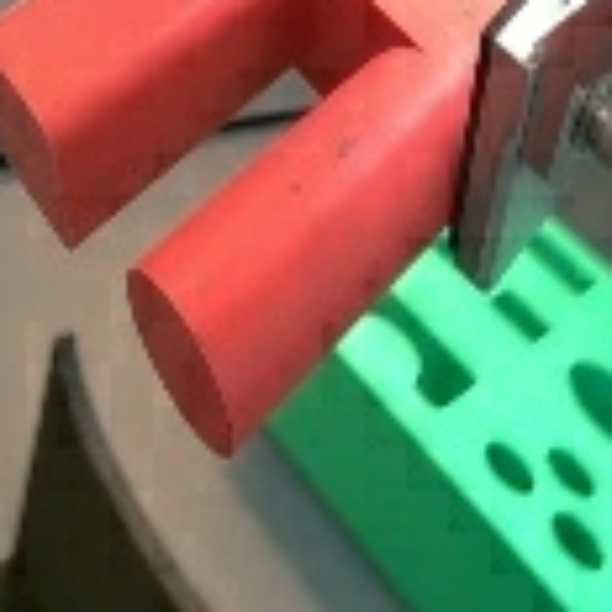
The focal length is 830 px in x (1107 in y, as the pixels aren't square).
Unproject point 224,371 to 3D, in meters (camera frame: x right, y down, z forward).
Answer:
(-0.010, 0.006, 0.107)

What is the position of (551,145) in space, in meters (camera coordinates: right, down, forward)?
(0.035, -0.017, 0.118)

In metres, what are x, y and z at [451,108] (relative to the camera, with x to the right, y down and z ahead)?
(0.022, -0.023, 0.124)

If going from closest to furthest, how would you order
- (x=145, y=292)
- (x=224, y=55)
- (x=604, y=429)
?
(x=145, y=292), (x=224, y=55), (x=604, y=429)

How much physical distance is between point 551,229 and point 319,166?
1.350 ft

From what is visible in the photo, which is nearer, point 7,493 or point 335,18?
point 335,18

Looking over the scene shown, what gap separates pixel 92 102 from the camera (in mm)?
122

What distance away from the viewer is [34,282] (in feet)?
1.212

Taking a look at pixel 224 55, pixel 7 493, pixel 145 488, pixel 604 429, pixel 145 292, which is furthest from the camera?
pixel 604 429

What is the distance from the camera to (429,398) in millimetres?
377

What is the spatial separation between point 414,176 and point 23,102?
59 millimetres

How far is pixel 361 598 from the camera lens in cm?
32.6

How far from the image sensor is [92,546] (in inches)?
9.33

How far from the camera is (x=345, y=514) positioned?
0.346 m

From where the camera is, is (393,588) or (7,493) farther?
(393,588)

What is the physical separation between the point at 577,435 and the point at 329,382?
4.38 inches

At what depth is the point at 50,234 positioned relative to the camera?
39.4 centimetres

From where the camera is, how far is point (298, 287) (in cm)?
11.2

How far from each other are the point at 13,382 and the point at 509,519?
0.638ft

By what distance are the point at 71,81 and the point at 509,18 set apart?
6.4 centimetres

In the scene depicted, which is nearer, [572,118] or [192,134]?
[572,118]

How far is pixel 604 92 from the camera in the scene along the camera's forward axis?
0.114 m
